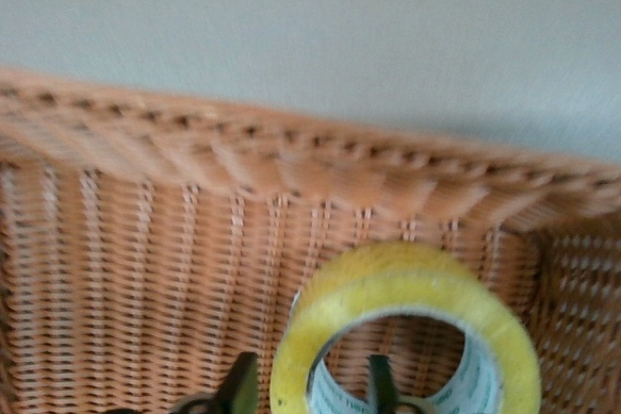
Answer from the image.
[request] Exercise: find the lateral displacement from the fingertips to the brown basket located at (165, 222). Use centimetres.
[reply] Left: 7.7 cm.
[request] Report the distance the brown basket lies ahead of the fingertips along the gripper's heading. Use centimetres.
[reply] ~4.9 cm.
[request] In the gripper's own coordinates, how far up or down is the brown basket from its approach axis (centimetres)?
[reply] Up: 6.5 cm.
